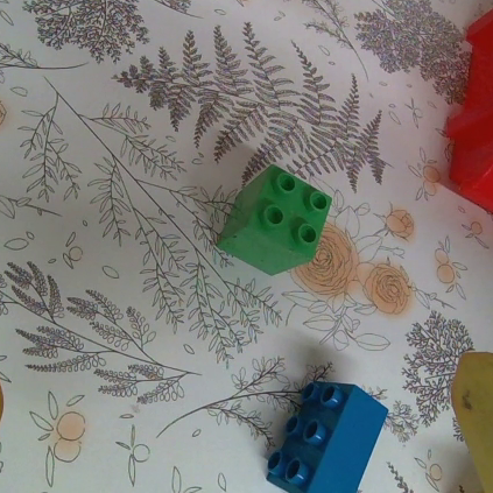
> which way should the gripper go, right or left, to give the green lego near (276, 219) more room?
left
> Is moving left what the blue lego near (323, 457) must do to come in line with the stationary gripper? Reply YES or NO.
YES
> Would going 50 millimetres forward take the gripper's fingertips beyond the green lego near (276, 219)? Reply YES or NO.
NO
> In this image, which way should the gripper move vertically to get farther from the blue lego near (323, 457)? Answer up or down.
up
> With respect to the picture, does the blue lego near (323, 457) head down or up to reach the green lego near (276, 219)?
up
